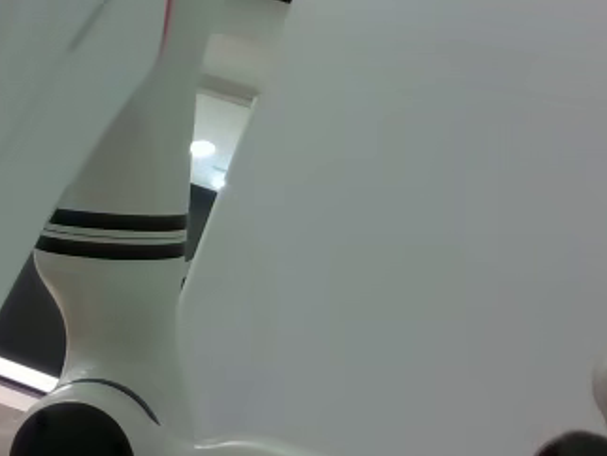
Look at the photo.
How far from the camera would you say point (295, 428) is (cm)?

Estimated at 81.1 centimeters.

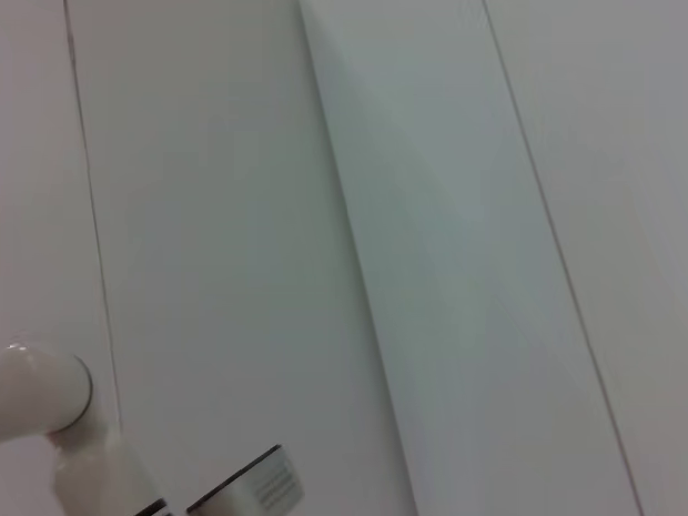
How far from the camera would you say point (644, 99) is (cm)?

Estimated at 56.5 centimeters.

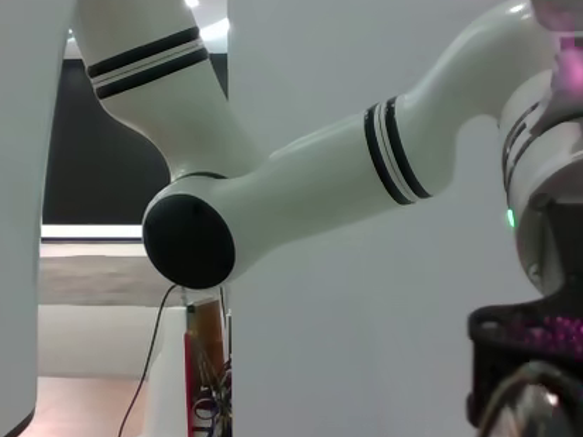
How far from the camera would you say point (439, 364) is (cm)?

Estimated at 82.8 centimeters.

